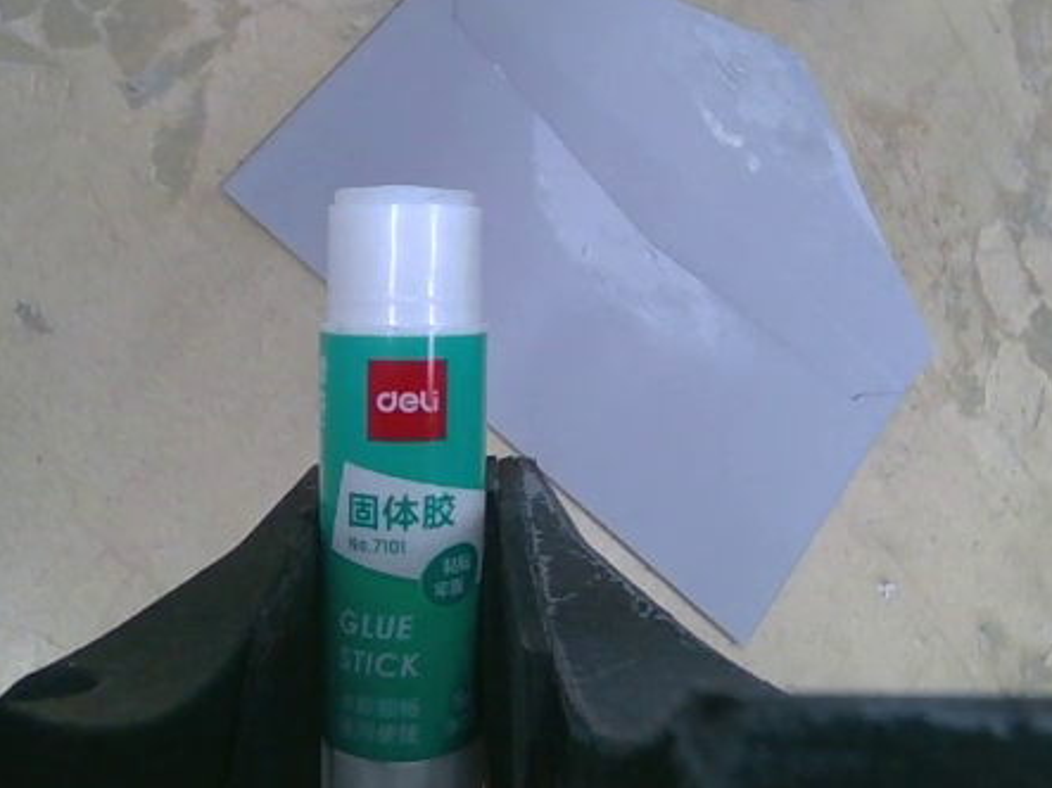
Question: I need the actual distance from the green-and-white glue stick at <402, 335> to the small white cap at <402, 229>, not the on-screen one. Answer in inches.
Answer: 0.5 in.

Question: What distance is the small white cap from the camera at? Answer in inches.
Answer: 4.3 in.

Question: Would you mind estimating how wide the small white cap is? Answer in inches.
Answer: 0.7 in.

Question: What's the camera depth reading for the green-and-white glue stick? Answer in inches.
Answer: 4.3 in.

